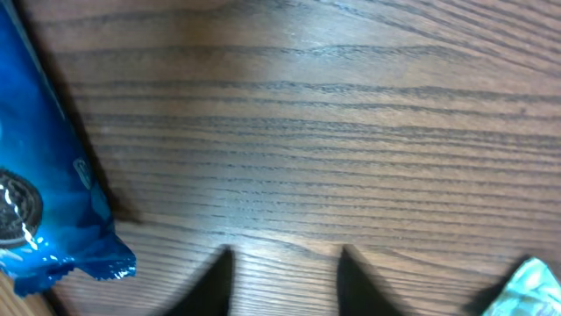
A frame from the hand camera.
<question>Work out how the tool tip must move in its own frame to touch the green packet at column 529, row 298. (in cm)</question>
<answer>To touch the green packet at column 529, row 298, the robot must shift its gripper 18.8 centimeters to the right, 11.7 centimeters down and 7.6 centimeters forward.</answer>
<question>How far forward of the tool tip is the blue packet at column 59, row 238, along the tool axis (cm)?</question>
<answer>Along the tool axis, the blue packet at column 59, row 238 sits beyond the tool tip by 2.2 centimeters.</answer>
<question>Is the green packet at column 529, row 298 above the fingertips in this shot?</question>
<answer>No.</answer>
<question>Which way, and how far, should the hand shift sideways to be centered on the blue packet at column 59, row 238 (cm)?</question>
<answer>Centering the tool tip on the blue packet at column 59, row 238 calls for a sideways translation of 9.4 centimeters to the left.</answer>
